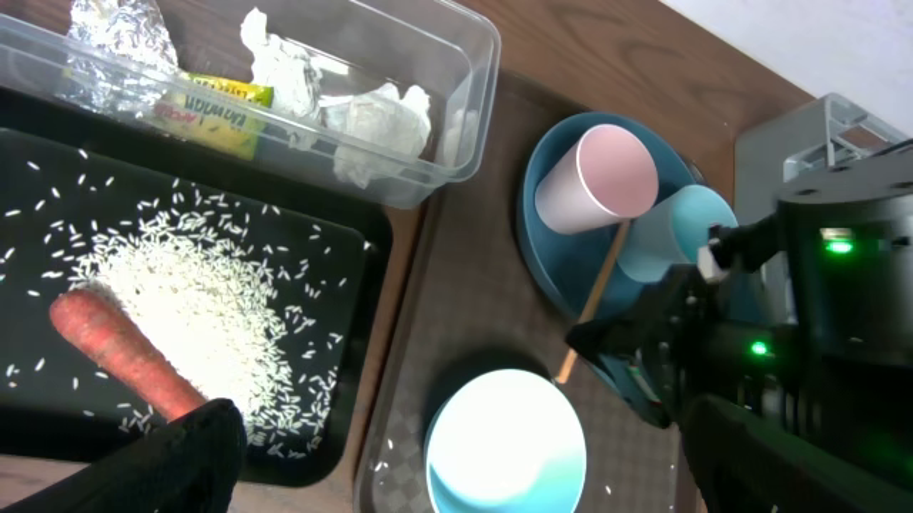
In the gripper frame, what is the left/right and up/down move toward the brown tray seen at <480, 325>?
The sideways and vertical offset from the gripper's axis to the brown tray seen at <480, 325> is 0.017 m right and 0.143 m down.
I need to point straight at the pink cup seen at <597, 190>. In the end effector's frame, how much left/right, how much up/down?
Aligning the claw with the pink cup seen at <597, 190> in the tool frame takes 0.103 m right and 0.035 m down.
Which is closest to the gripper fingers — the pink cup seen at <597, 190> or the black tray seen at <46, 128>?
Out of the pink cup seen at <597, 190> and the black tray seen at <46, 128>, the TCP is closer to the pink cup.
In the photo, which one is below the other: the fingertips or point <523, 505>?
Point <523, 505> appears below the fingertips in the photo.
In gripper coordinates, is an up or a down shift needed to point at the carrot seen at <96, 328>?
In gripper coordinates, pointing straight at the carrot seen at <96, 328> requires the gripper to move down.
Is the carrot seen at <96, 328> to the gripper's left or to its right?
The carrot seen at <96, 328> lies to the gripper's left.
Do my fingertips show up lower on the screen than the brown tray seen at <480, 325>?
Yes.
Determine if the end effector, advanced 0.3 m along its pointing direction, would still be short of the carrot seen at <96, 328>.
no
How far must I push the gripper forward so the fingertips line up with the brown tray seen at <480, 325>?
The forward distance from the fingertips along the tool axis to the brown tray seen at <480, 325> is 0.243 m.
